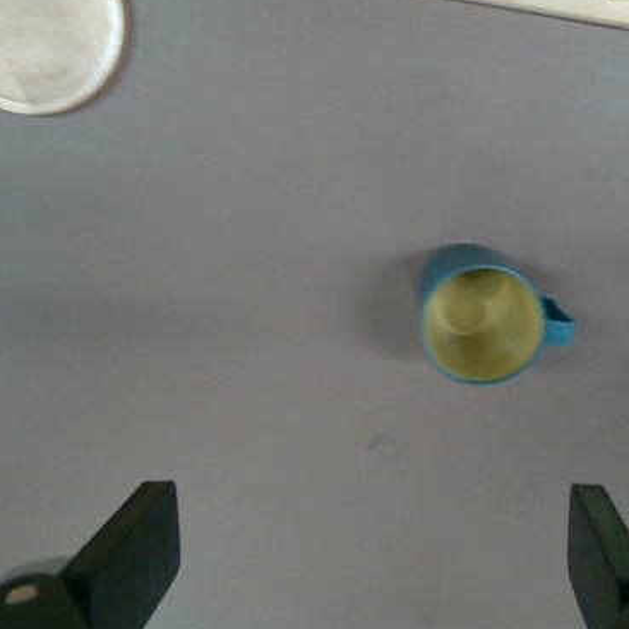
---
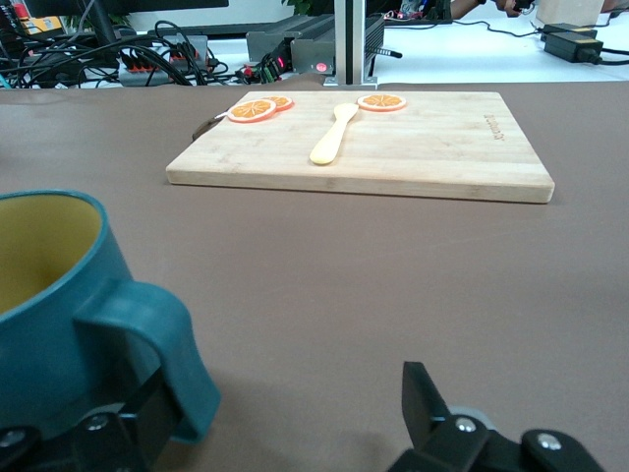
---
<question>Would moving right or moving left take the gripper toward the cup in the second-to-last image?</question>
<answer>Right</answer>
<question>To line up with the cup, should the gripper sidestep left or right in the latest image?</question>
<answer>Left</answer>
